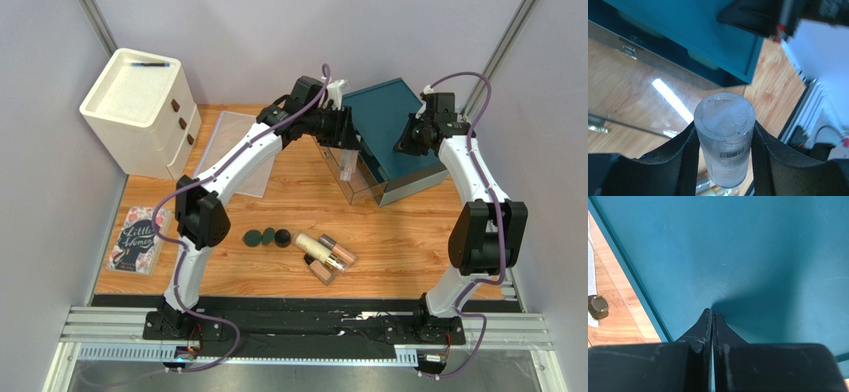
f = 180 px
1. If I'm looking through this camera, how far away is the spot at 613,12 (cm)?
24.0 centimetres
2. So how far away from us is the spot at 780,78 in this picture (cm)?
54.2 centimetres
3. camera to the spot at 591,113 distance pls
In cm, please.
29.6 centimetres
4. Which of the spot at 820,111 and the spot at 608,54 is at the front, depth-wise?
the spot at 608,54
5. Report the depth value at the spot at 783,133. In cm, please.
54.1 centimetres
